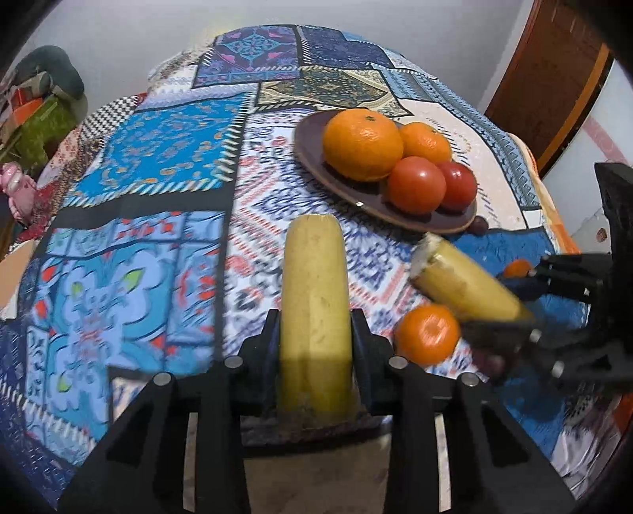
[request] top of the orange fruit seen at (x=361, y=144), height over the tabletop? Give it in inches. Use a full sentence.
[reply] The top of the orange fruit seen at (x=361, y=144) is 2.2 in above the tabletop.
